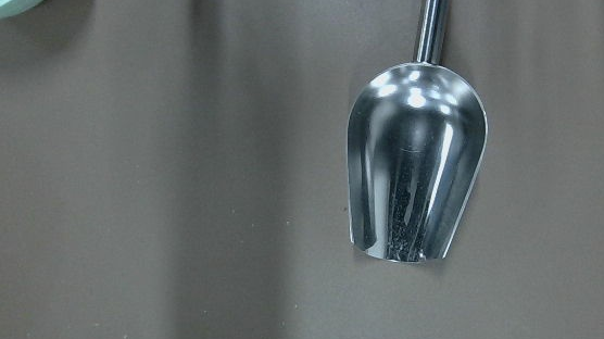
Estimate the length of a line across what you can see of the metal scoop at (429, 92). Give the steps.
True span ≈ 7.7 cm
Edge pixels: (362, 92), (475, 92)
Apparent span = 475 - 362 = 113 px
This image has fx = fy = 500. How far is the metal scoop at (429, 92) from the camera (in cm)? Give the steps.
Depth = focal length · true span / apparent span = 500 · 7.7 / 113 = 34.1 cm
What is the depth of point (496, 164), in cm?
38.5
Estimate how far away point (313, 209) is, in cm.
38.8
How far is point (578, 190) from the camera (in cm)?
38.4
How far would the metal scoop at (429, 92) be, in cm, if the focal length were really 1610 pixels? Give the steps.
Depth = focal length · true span / apparent span = 1610 · 7.7 / 113 = 109.7 cm
